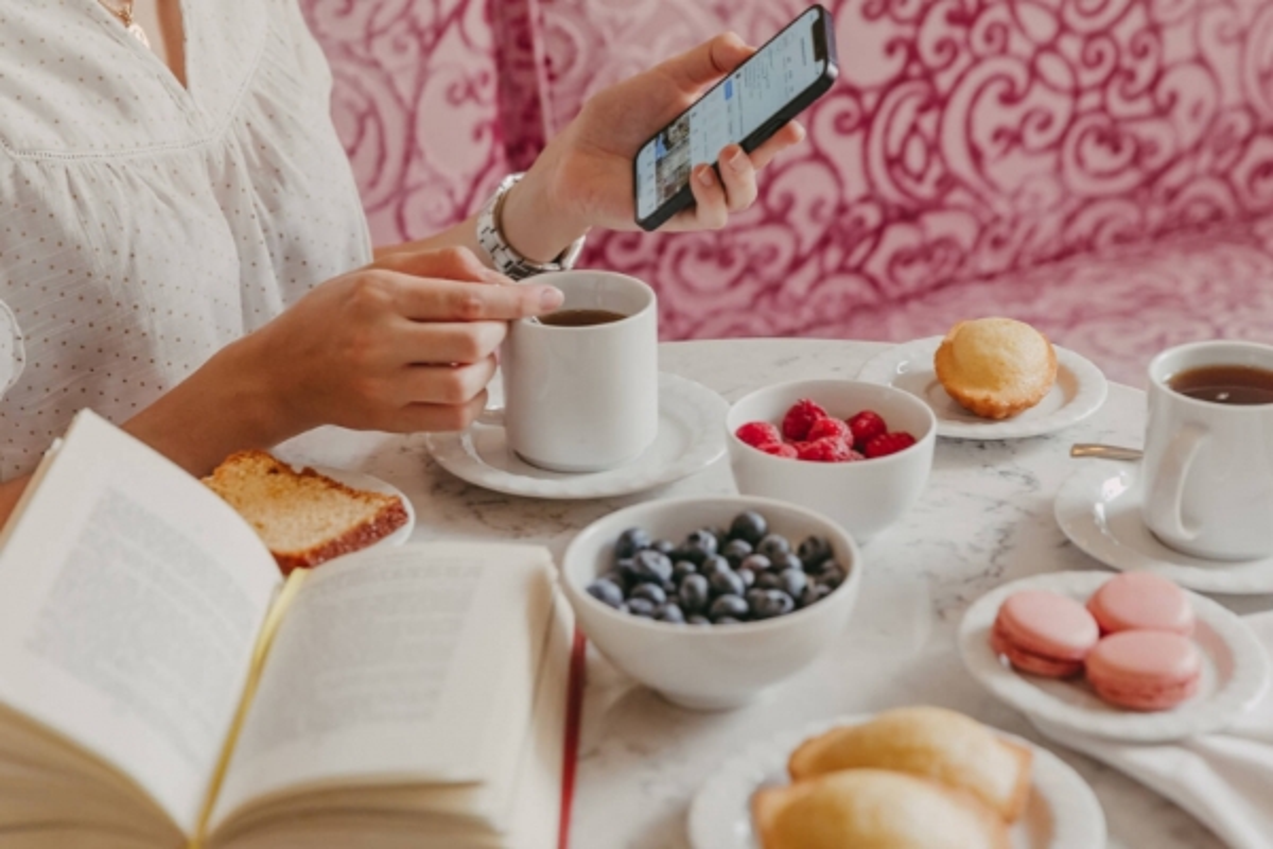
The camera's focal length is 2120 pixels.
Prompt: Estimate the distance from the camera to the white plate seen at (1080, 699). [centimetres]
Response: about 91.9 cm

Prompt: I'd like the distance from the camera to the white bowl of blueberries seen at (711, 593). [centimetres]
Response: about 93.7 cm

Prompt: What's the straight distance from the saucer under teacup seen at (639, 474) over to the bread plate seen at (966, 425) (centimetres)?
Response: about 19.6 cm

